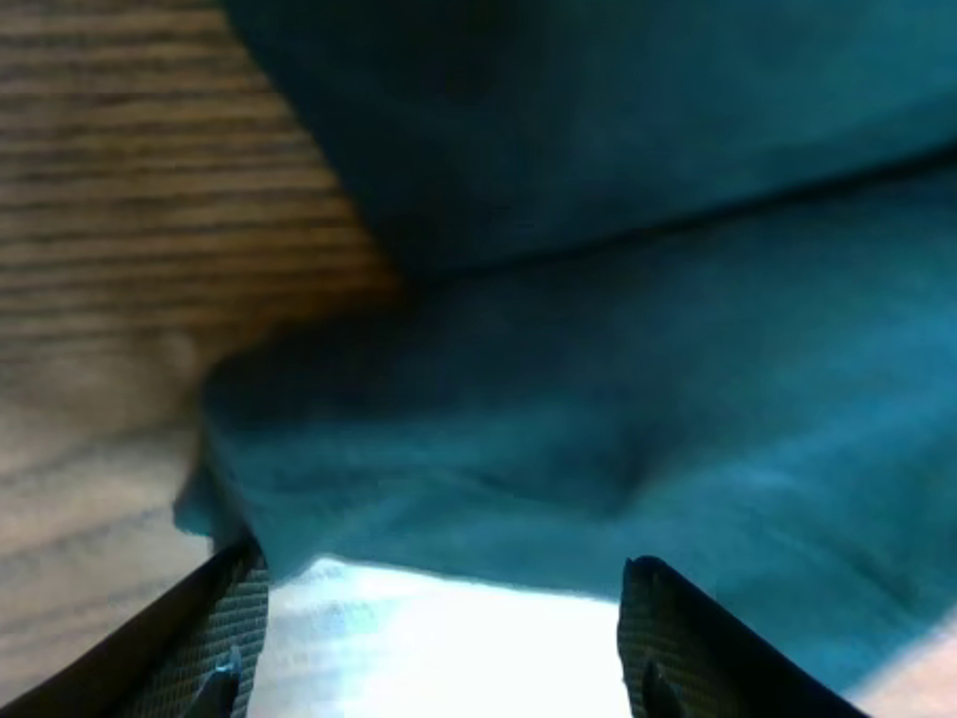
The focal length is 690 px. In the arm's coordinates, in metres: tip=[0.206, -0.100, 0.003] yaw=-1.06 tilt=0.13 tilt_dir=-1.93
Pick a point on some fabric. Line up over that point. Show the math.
Fabric: pixel (776, 391)
Going straight down, the gripper lands at: (434, 508)
Gap right in the image ~ 0.048 m
Gap up in the image ~ 0.021 m
Image right, in the arm's axes = (cos(yaw), sin(yaw)) = (cos(-1.06), sin(-1.06)) = (0.489, -0.872)
Image up, in the arm's axes = (-sin(yaw), cos(yaw)) = (0.872, 0.489)
Move = gap right * image right + gap up * image up = 0.048 * (0.489, -0.872) + 0.021 * (0.872, 0.489) = (0.042, -0.032) m
Target = tip + move = (0.206, -0.100) + (0.042, -0.032) = (0.248, -0.132) m
Distance to move = sqrt(0.042**2 + (-0.032)**2) = 0.053 m
Lined up already (within 0.02 m)? 0.053 >= 0.02, so no
